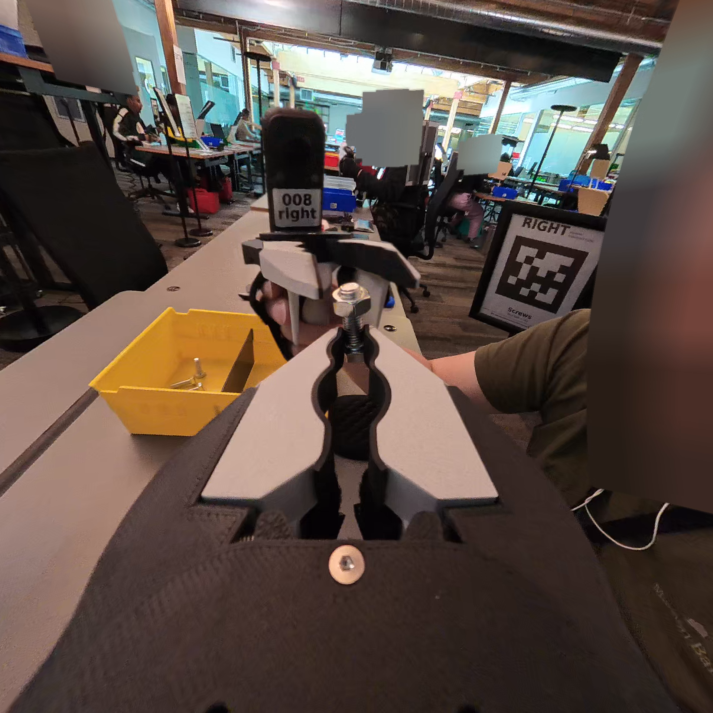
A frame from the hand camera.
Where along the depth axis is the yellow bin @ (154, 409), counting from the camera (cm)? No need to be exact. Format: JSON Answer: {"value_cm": 39}
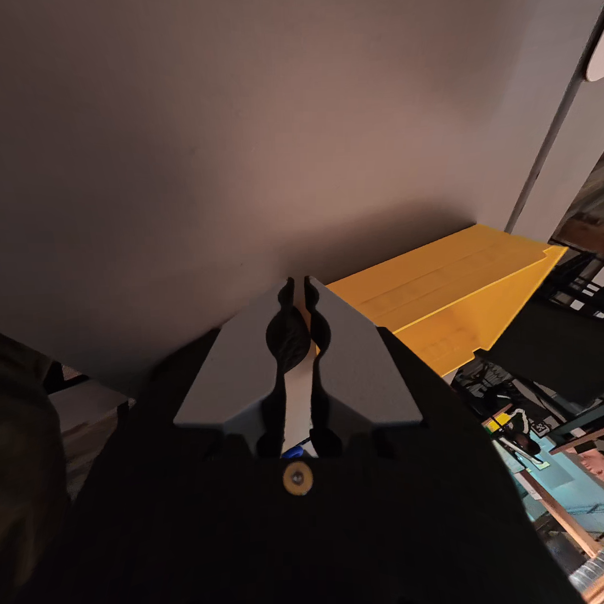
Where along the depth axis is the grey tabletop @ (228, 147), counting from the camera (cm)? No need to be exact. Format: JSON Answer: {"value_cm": 17}
